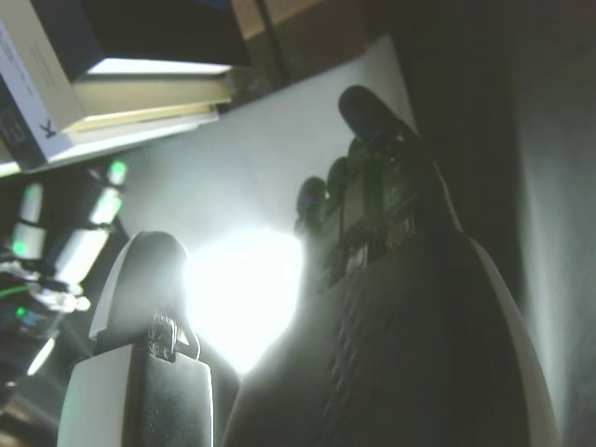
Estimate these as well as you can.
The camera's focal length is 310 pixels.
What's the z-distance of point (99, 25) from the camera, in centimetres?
14.9 cm
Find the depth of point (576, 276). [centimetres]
26.6 cm
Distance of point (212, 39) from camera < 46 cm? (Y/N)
Y
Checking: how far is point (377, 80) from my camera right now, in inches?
13.5 in
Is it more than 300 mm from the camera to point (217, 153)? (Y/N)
Y
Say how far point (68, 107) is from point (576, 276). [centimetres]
39.5 cm
